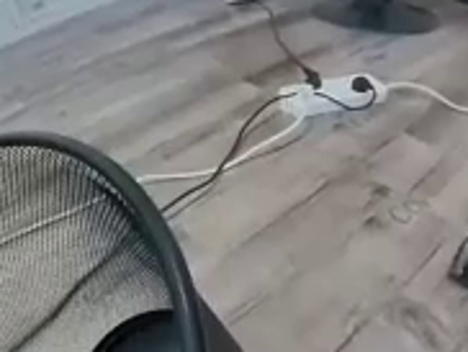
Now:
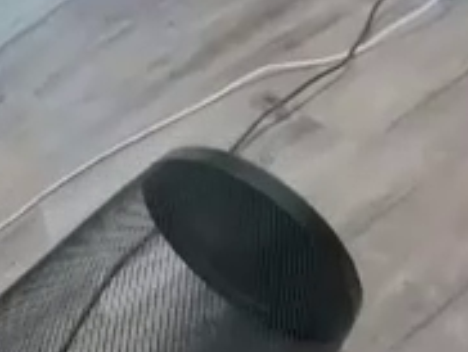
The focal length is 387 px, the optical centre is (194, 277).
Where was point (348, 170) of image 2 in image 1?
[209, 282]
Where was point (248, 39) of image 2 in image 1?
[131, 143]
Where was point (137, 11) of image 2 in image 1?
[33, 94]
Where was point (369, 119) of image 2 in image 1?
[229, 234]
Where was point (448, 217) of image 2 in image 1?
[289, 325]
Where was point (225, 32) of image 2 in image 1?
[112, 132]
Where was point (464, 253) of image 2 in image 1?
out of view
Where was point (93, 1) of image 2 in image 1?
out of view
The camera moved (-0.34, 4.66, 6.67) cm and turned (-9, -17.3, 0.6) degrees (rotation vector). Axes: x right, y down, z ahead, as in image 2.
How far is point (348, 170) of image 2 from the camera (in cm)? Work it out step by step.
In image 1: (209, 282)
Lens distortion: too large to triangulate
Depth by eye: about 41.5 cm
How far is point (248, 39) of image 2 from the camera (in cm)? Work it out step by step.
In image 1: (131, 143)
Lens distortion: too large to triangulate
Depth by eye: about 64.3 cm
